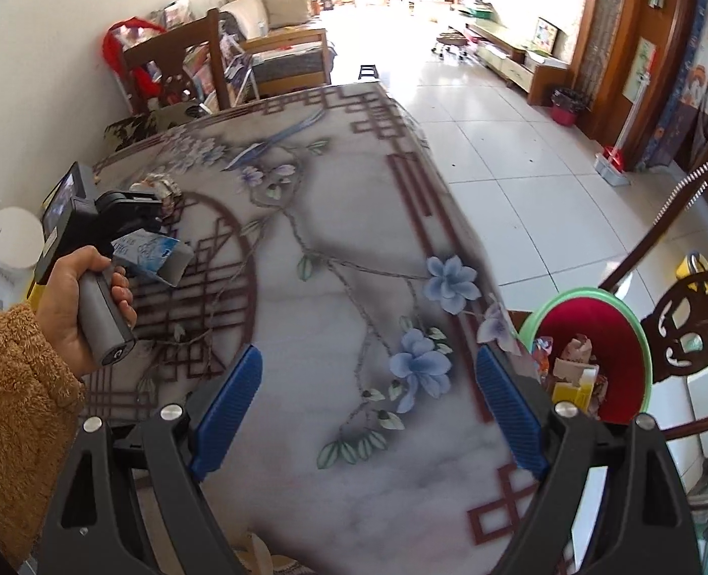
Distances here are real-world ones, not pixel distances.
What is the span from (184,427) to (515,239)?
137.8 cm

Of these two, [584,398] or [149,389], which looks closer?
[149,389]

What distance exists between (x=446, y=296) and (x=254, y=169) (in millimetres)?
320

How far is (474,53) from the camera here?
2.260m

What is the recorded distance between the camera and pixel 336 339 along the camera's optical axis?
278 millimetres

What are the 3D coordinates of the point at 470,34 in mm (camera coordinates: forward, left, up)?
(2199, -1157, 2556)

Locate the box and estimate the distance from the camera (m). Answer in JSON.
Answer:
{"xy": [150, 253], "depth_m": 0.302}

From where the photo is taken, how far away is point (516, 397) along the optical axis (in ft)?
0.261

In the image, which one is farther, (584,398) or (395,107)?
(395,107)

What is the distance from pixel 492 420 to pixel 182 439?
238mm

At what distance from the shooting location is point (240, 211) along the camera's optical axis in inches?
14.58

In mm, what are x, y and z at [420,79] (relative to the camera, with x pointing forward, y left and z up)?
(2060, -521, 1668)

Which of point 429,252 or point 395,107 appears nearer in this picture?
point 429,252

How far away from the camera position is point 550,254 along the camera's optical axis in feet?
3.784

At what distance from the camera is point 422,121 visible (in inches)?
67.28

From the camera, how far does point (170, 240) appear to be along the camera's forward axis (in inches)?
12.17

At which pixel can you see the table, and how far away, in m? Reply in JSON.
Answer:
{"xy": [331, 210], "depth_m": 0.357}

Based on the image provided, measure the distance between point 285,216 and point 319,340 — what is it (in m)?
0.162

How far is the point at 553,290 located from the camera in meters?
1.072

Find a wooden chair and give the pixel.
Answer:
(695, 321)
